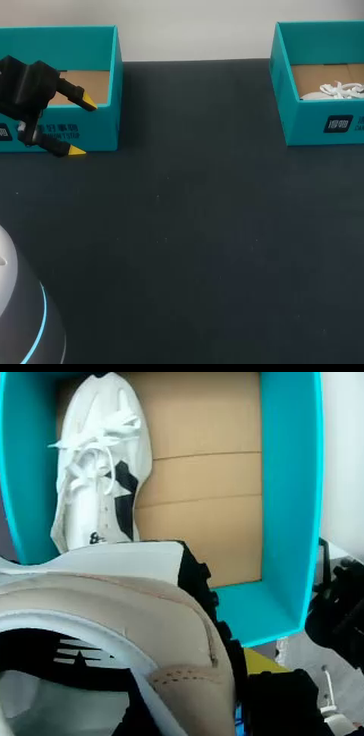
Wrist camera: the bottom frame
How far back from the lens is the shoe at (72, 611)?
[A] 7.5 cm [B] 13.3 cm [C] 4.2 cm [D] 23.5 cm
[A]
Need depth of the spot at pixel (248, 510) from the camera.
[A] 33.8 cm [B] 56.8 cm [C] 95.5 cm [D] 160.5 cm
[A]
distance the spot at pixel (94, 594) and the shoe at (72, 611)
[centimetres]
1.1 cm
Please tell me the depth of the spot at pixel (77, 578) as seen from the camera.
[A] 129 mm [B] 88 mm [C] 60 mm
[B]
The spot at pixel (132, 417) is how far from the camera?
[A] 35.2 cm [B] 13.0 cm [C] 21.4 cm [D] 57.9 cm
[C]
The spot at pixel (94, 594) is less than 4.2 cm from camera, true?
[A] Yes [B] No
[B]
